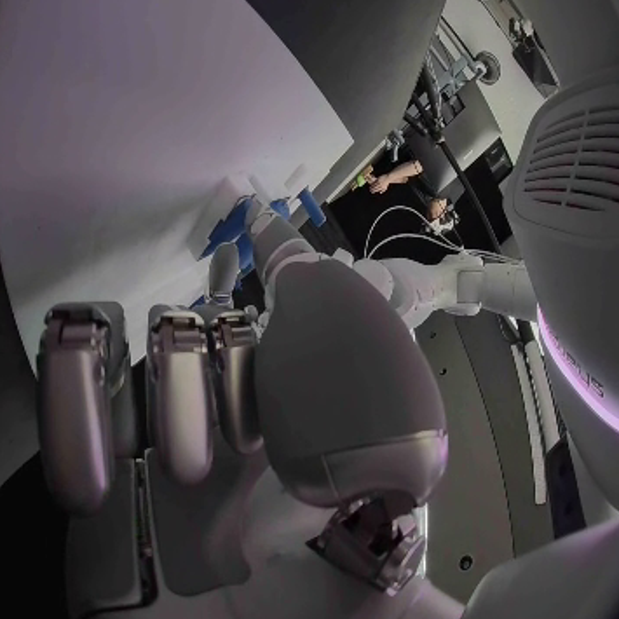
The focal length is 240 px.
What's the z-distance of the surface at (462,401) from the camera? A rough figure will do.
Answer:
Roughly 69 in
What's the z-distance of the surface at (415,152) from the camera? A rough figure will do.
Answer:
Roughly 49 in
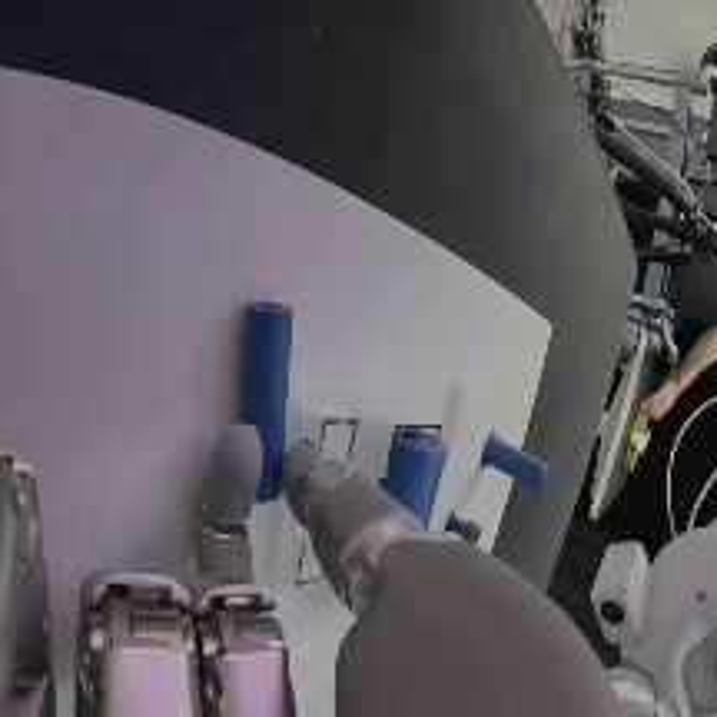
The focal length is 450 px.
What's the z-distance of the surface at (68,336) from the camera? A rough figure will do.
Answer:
Roughly 4 in
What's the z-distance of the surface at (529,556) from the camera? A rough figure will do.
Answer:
Roughly 20 in
